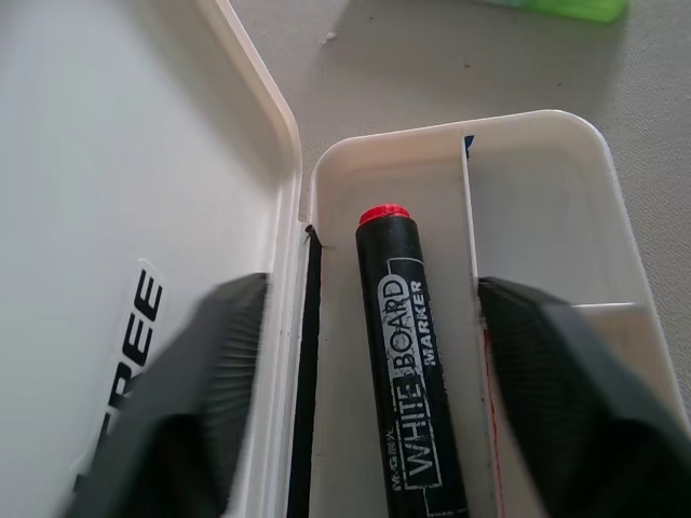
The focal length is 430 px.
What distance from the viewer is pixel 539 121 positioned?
0.433 ft

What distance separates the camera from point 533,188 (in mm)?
131

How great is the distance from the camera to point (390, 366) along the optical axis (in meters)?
0.109

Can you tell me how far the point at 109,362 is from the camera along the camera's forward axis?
0.082 meters

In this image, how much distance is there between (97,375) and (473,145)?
0.403 ft

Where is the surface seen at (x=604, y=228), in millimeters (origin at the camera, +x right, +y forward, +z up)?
(74, 121, 9)

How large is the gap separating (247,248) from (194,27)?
0.205ft

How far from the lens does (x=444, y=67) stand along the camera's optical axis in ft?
0.518

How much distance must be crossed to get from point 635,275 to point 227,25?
0.131 meters

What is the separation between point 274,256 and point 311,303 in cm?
1.9

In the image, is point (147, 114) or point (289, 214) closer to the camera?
point (147, 114)

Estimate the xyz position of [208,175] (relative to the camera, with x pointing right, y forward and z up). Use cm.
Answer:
(-3.8, 11.8, 2.4)

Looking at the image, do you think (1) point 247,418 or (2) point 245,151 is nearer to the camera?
(1) point 247,418

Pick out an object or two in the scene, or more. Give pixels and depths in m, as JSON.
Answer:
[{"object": "thin black strip", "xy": [308, 357], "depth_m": 0.123}, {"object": "red marker", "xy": [407, 325], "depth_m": 0.111}]

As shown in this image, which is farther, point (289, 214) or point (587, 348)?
point (289, 214)

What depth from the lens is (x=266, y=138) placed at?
0.144 meters

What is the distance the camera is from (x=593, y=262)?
11.8cm

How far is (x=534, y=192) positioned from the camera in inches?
5.12
